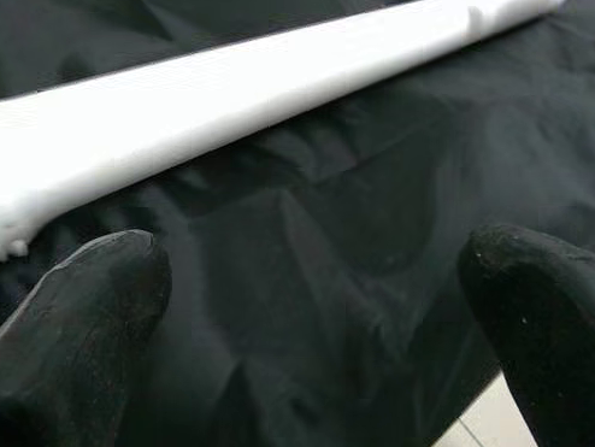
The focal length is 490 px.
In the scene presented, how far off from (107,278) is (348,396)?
0.282 feet

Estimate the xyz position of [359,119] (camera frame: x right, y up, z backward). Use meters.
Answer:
(0.025, 0.041, -0.196)

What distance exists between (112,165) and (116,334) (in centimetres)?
6.8

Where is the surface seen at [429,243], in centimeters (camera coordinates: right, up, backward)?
(4.5, -0.7, -16.8)

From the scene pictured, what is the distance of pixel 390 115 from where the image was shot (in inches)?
7.92

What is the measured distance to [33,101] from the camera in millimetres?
120

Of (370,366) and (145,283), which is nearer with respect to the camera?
(145,283)

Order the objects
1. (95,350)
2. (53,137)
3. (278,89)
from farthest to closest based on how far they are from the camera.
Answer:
1. (278,89)
2. (53,137)
3. (95,350)

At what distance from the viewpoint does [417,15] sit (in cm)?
20.6

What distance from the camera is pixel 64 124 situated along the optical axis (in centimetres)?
12.0

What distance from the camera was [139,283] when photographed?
0.082m

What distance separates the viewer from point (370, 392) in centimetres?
14.0

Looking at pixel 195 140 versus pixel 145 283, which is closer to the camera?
pixel 145 283

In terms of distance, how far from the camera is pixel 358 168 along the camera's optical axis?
0.588ft

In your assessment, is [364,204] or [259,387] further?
[364,204]

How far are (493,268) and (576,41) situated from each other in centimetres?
24.7

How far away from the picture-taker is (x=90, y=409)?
64 millimetres

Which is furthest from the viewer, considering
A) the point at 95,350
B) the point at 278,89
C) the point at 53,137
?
the point at 278,89

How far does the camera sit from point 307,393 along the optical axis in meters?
0.130

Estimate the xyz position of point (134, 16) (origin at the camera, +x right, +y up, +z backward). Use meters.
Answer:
(-0.065, 0.083, -0.191)

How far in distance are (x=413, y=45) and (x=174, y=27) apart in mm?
98

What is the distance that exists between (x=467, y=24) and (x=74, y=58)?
0.170 metres
